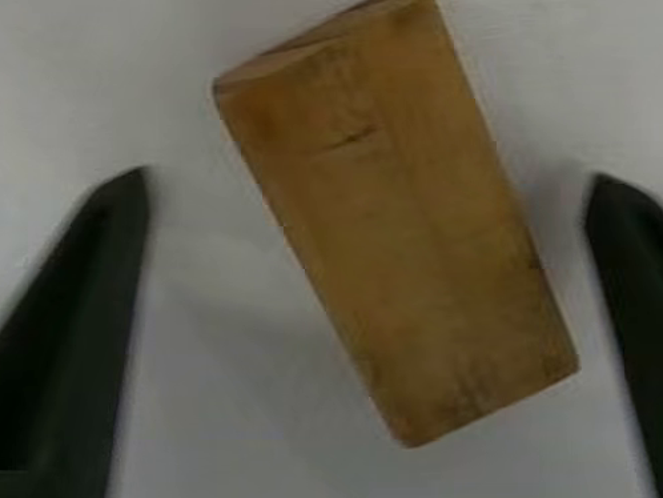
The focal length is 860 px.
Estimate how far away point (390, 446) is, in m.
0.163
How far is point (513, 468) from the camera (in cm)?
16.9
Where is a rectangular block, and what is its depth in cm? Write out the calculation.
Pixel: (352, 108)
Edges: (306, 269), (502, 170)
Apparent size = √((502 - 306)² + (269 - 170)²) = 220 px
Actual size ≈ 3.1 cm
Distance = focal length · actual size / apparent size = 860 · 3.1 / 220 = 12.1 cm
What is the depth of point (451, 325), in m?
0.128
